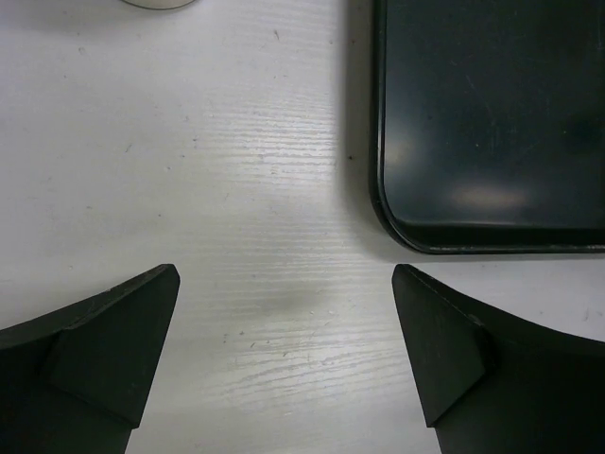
Question: Estimate the camera's range to the spot at (570, 129). (Unit: cm)
Answer: About 24.8 cm.

Question: I need to know: is the spot at (520, 181) nearer the camera than the spot at (273, 264) is?
Answer: No.

Question: Measure how far the spot at (327, 178) and the spot at (43, 288) are from each other. (Unit: cm)
Answer: About 14.3 cm.

Question: the depth at the spot at (178, 26), in cm?
Answer: About 17.3 cm.

